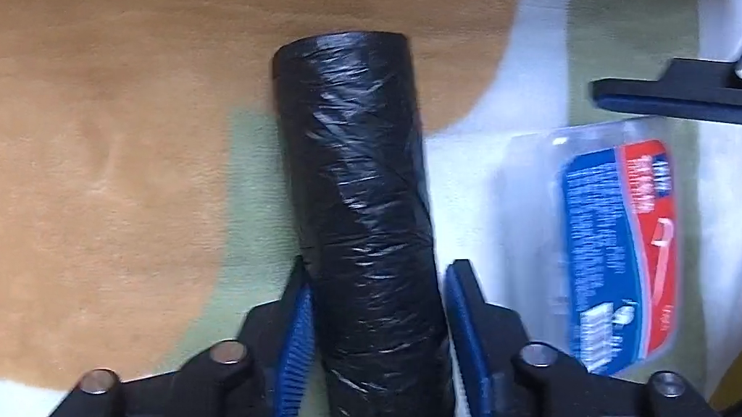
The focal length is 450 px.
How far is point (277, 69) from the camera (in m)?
0.103
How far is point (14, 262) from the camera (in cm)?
9.1
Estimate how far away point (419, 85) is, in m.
0.127
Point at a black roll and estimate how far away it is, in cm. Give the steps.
Pixel: (346, 89)
Endpoints: (312, 293), (437, 276)
Size in the image = √((437 - 312)² + (293 - 276)²) = 126 px
True size ≈ 2.9 cm
Depth = focal length · true size / size in the image = 450 · 2.9 / 126 = 10.4 cm
